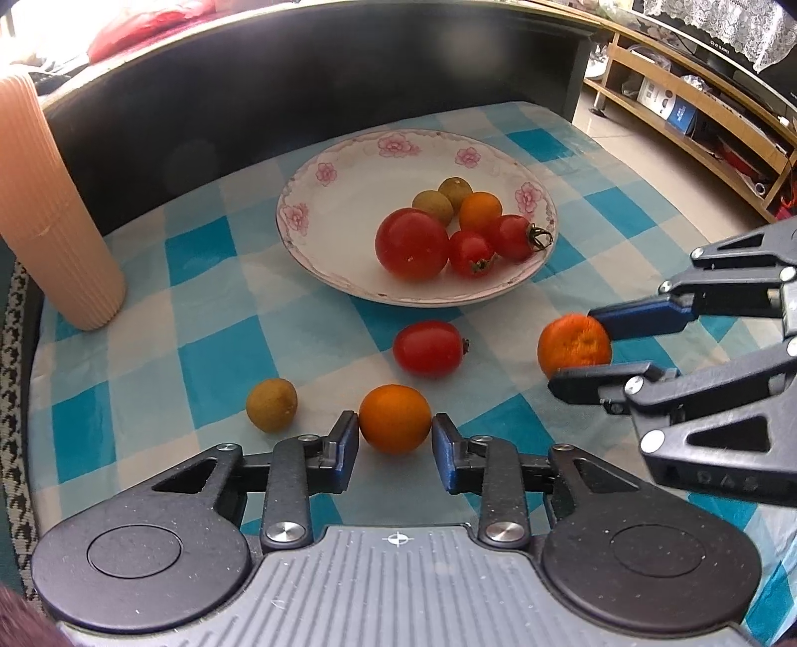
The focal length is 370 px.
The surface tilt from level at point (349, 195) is 11 deg.
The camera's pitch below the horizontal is 57 deg.
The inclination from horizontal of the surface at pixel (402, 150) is 44 deg.
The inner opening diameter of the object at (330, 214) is 7.0 in.
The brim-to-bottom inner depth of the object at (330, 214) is 1.1 in.
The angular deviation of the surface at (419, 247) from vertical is 42 deg.
